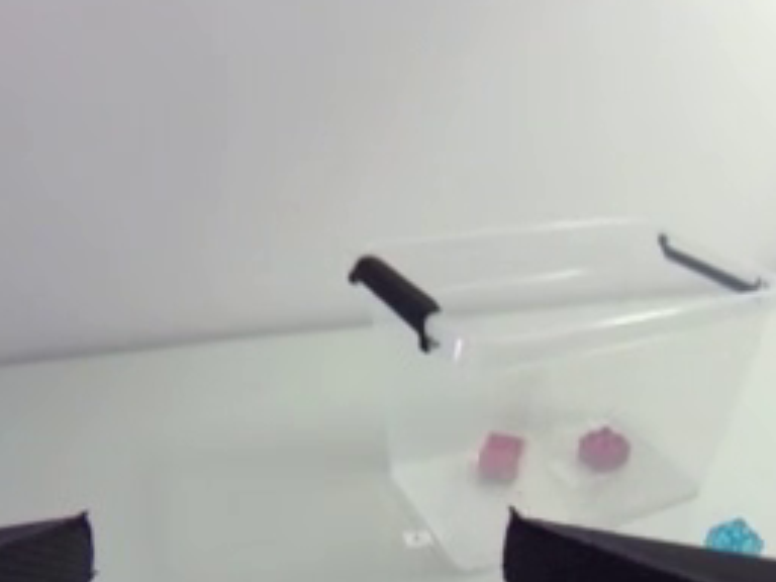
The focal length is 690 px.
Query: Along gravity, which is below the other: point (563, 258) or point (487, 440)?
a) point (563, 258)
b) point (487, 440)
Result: b)
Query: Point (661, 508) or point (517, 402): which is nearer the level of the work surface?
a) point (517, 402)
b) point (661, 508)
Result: b)
